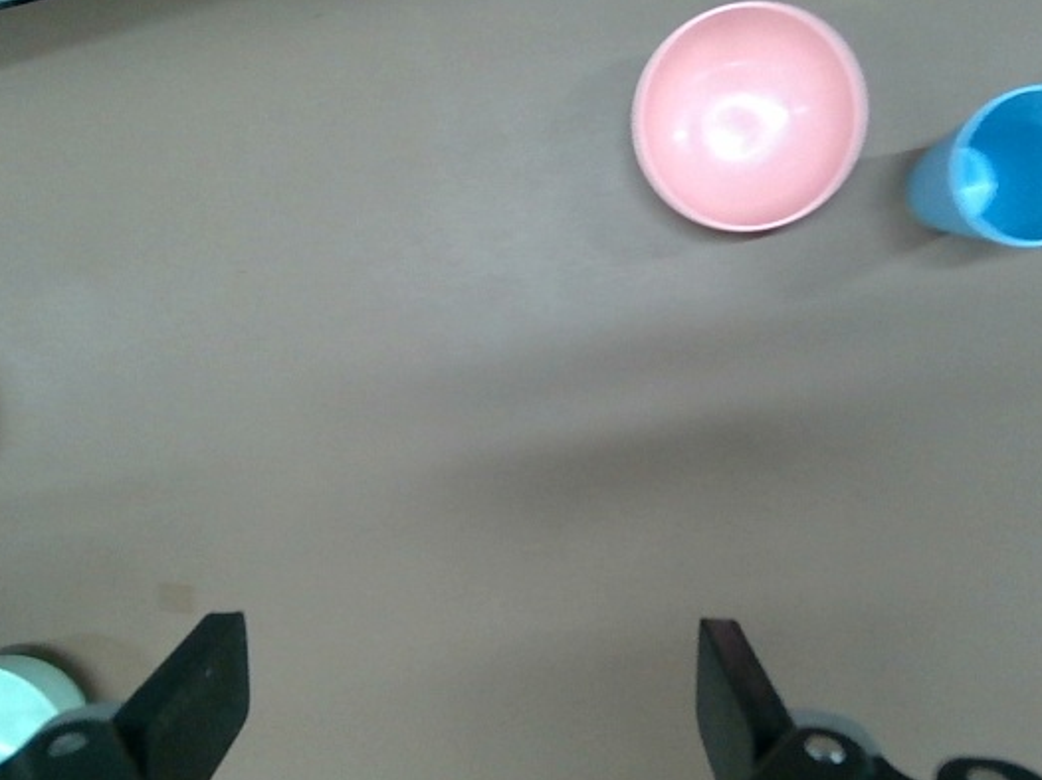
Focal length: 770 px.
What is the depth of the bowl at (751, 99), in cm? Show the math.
Actual size ~ 14.0 cm
Opposite edges: (632, 116), (866, 116)
Size in pixels = 866 - 632 = 234 px
Distance from the camera = focal length * actual size / size in pixels = 770 * 14.0 / 234 = 46.1 cm
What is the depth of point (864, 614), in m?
0.541
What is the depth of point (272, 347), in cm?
56.5
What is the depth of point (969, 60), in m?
0.495
